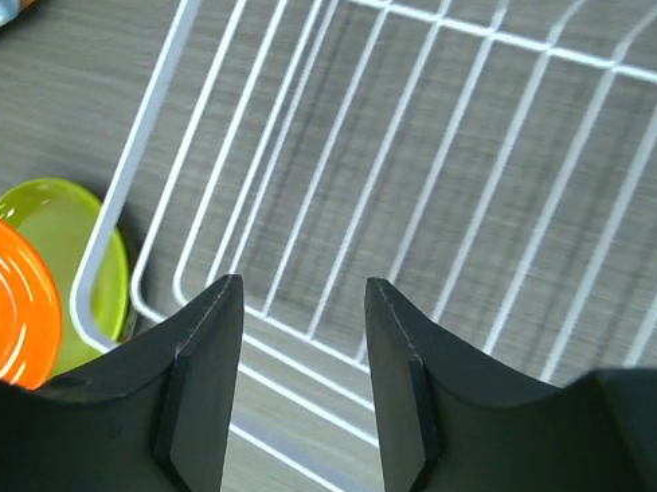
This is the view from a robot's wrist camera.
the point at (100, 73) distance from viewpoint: 38.0 cm
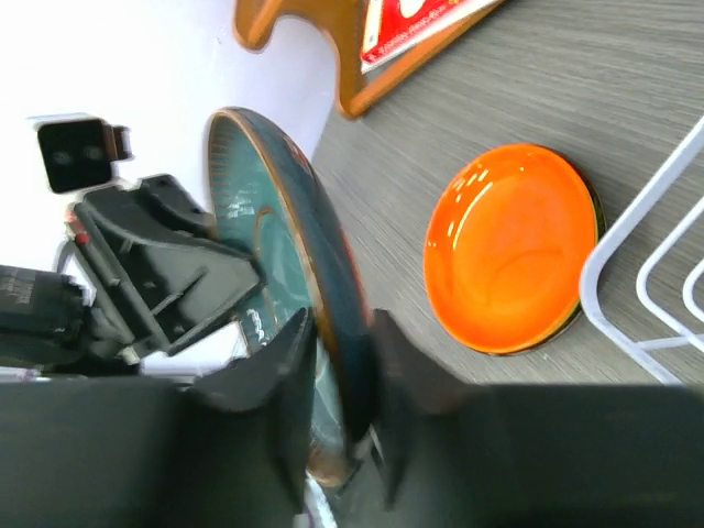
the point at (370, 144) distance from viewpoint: 52.7 cm
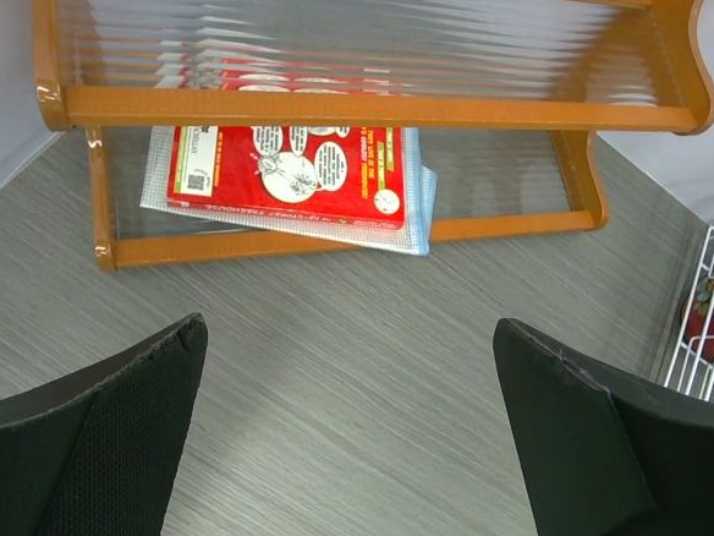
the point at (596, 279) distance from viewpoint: 52.1 cm
